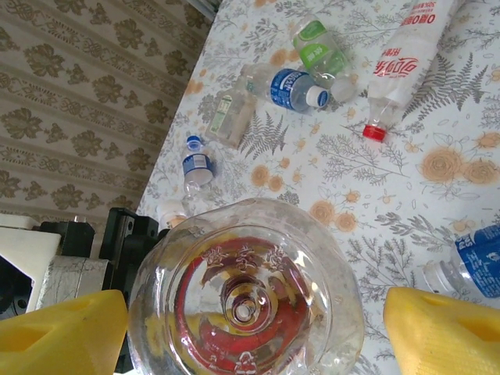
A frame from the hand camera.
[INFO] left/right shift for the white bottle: Right 8 inches
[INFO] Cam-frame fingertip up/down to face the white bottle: Up
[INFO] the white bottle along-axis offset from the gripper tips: 14 inches
